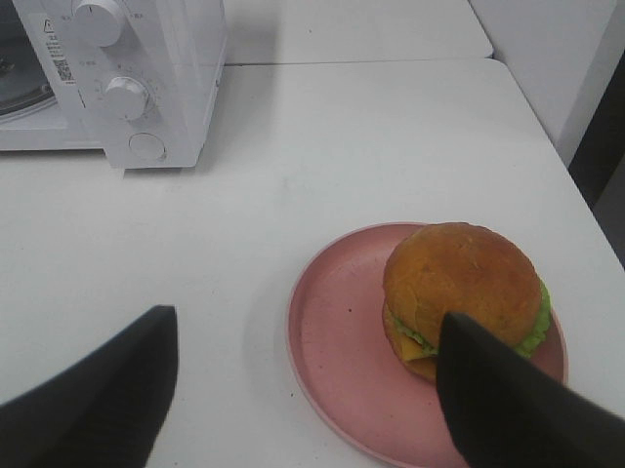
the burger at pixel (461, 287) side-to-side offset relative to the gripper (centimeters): 8.2 right
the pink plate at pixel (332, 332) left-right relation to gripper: right
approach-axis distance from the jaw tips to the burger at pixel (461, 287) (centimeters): 12.7
